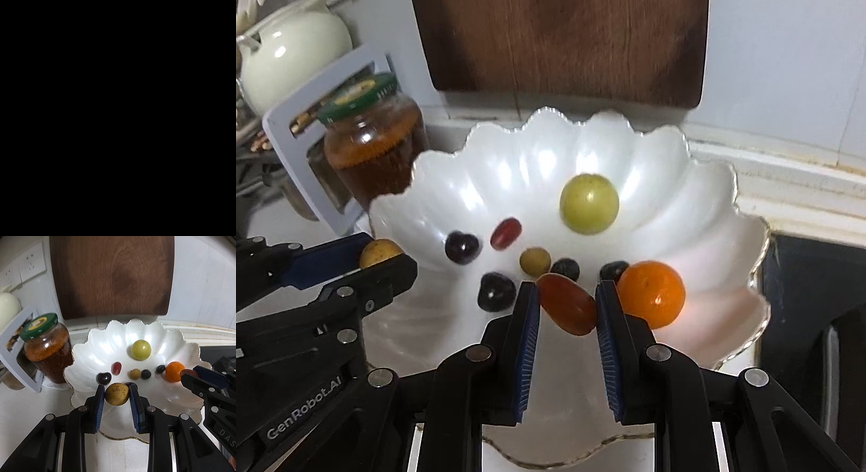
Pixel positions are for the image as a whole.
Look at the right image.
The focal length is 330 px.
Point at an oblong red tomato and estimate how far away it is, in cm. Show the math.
Position in the image: (566, 304)
Opposite edges: (550, 319), (581, 288)
Span in pixels = √((581 - 550)² + (319 - 288)²) = 44 px
Physical span ≈ 1.6 cm
Depth = focal length · physical span / span in pixels = 330 · 1.6 / 44 = 12.0 cm
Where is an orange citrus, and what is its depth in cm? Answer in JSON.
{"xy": [652, 292], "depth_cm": 18.7}
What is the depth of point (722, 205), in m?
0.220
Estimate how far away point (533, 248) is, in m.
0.242
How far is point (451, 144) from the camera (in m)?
0.390
